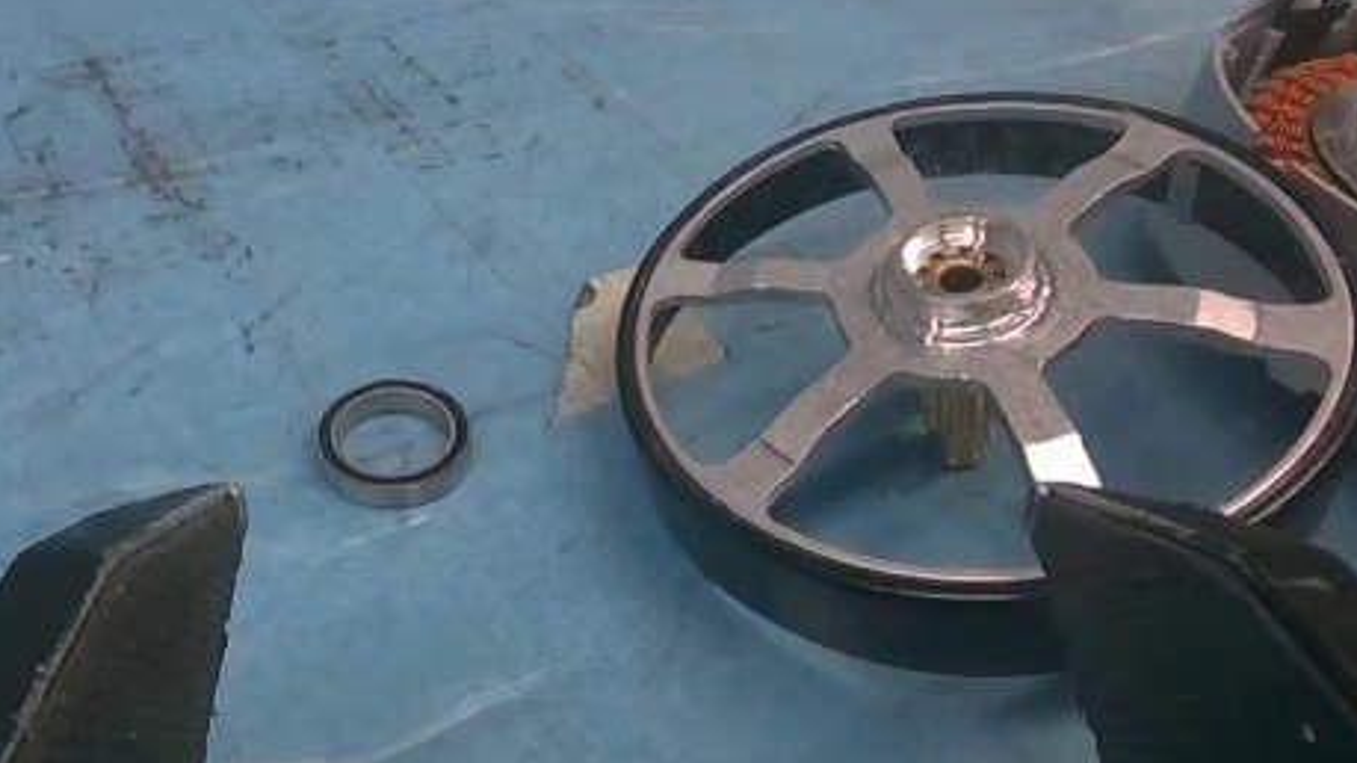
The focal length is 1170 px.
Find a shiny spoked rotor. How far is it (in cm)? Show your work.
Location: (959, 303)
Edge pixels: (680, 539), (1288, 192)
Size in pixels = √((1288 − 680)² + (539 − 192)²) = 700 px
Actual size ≈ 8.5 cm
Distance = focal length × actual size ÷ size in pixels = 1170 × 8.5 ÷ 700 = 14.2 cm
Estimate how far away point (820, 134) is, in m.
0.16
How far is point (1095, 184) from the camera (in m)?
0.14
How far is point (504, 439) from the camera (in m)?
0.16
